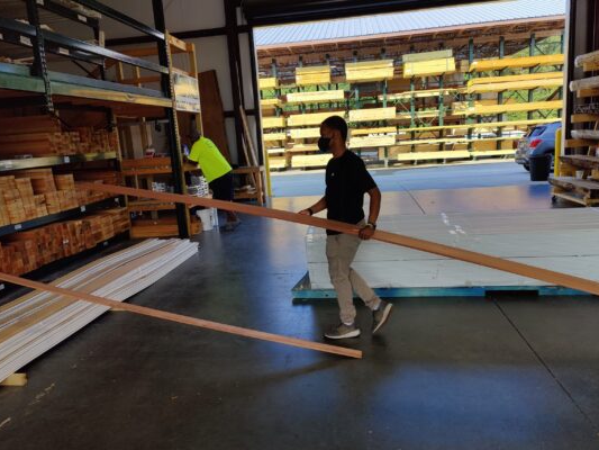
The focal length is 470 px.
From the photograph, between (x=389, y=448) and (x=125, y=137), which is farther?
(x=125, y=137)

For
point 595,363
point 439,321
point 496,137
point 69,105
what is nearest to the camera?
point 595,363

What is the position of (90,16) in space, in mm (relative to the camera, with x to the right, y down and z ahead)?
(-3665, -3655, 8237)

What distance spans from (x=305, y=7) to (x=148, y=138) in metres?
5.39

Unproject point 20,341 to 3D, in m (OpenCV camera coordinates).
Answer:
(-2.48, 1.03, 4.17)

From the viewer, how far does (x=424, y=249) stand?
9.88 ft

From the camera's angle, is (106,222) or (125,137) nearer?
(106,222)

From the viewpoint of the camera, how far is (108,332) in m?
4.78

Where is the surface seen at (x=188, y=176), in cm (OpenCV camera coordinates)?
(-307, -135, 1298)

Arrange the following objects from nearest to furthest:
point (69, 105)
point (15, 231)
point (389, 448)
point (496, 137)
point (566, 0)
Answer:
point (389, 448), point (15, 231), point (69, 105), point (566, 0), point (496, 137)

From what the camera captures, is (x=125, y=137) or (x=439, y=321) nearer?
(x=439, y=321)

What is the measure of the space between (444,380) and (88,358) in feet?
9.98

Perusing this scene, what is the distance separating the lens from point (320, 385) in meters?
3.48

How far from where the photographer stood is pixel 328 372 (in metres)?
3.65

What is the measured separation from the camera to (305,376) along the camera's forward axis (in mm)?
3629

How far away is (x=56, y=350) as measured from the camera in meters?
4.41

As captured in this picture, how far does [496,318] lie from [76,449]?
11.9ft

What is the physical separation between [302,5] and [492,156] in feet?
41.9

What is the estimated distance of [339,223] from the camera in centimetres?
348

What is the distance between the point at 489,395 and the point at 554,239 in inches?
95.3

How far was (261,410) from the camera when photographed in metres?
3.22

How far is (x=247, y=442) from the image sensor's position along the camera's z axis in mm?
2876

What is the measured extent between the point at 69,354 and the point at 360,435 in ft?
9.37
